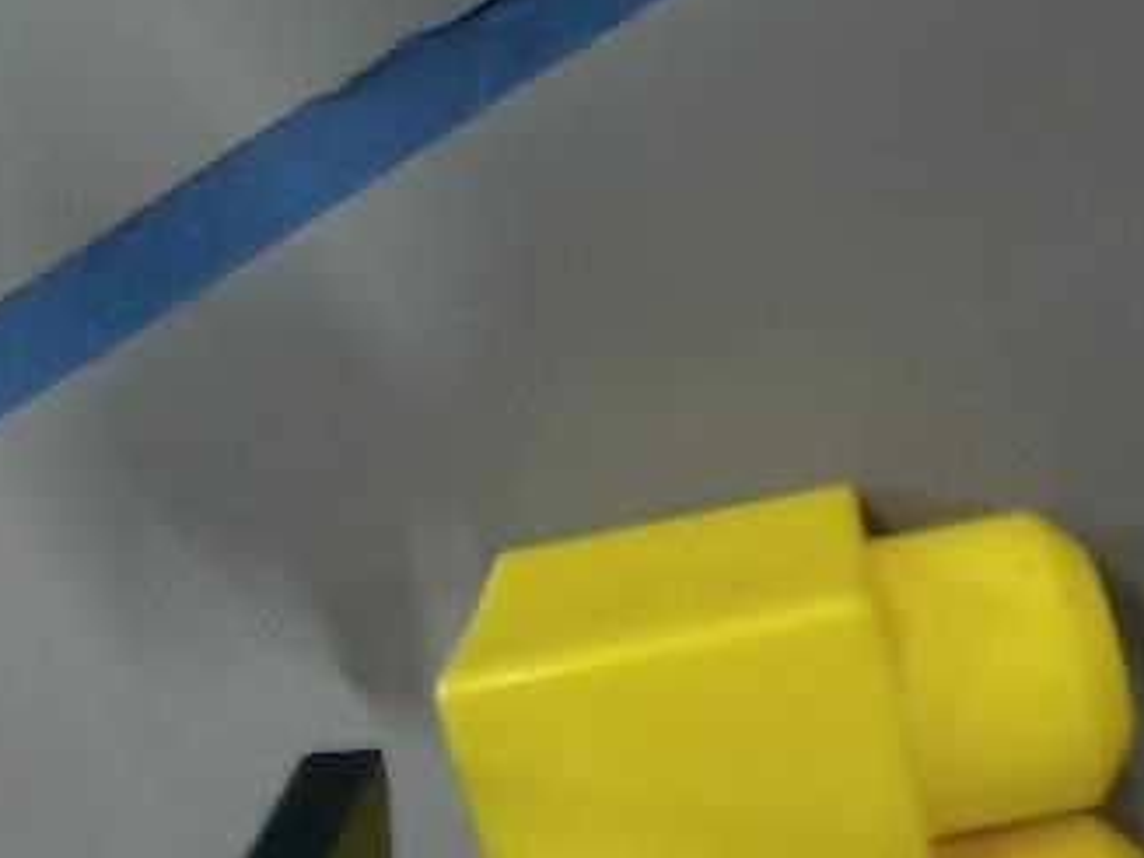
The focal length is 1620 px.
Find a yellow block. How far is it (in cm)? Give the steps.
Position in the image: (725, 723)
Edges: (456, 758), (1121, 758)
Size in pixels = 1121 − 456 = 665 px
Physical size ≈ 5.7 cm
Distance = focal length × physical size ÷ size in pixels = 1620 × 5.7 ÷ 665 = 13.9 cm
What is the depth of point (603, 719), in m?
0.14
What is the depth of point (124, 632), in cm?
16.7
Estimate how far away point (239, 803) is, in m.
0.17
